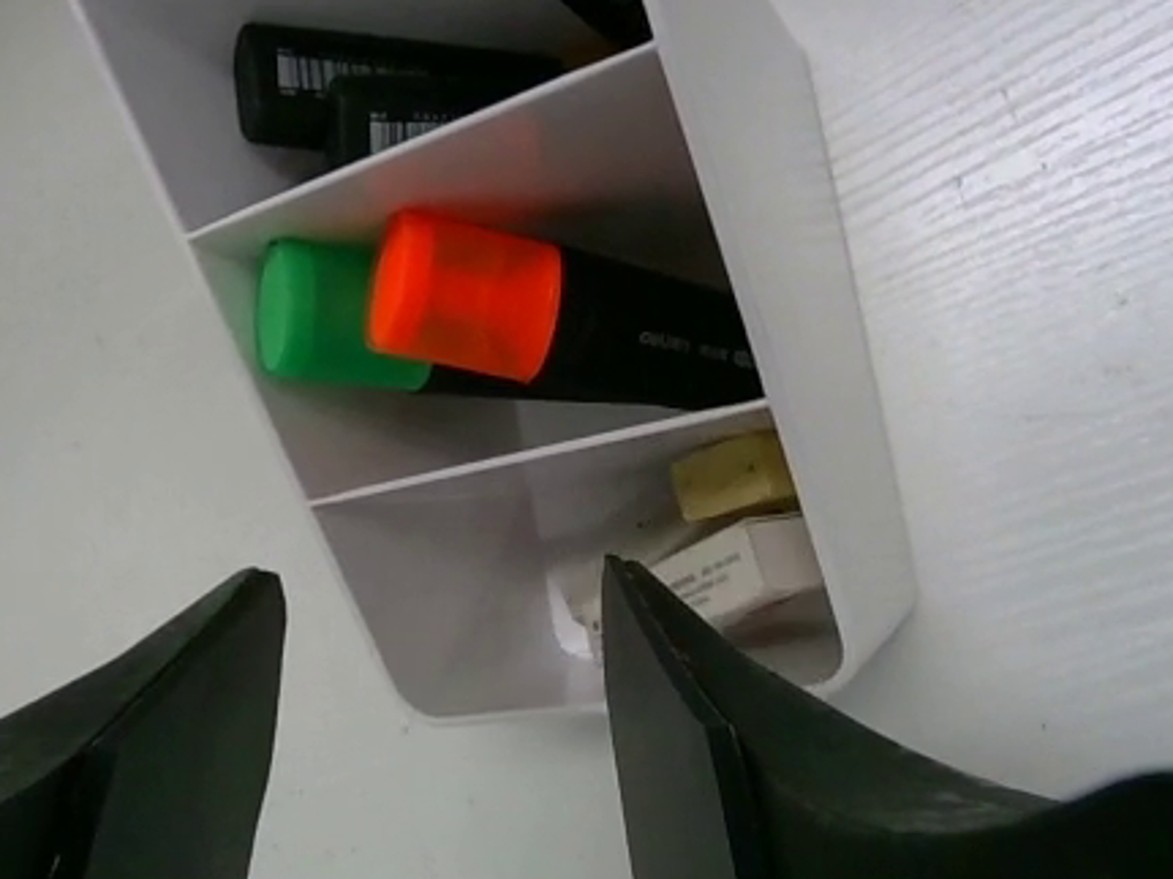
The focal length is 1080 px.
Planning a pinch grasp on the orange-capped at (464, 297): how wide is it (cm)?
3.4 centimetres
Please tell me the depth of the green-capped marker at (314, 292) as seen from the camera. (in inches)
7.7 inches
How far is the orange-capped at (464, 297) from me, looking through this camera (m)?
0.196 metres
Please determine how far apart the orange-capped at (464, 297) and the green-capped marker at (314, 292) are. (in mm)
27 millimetres
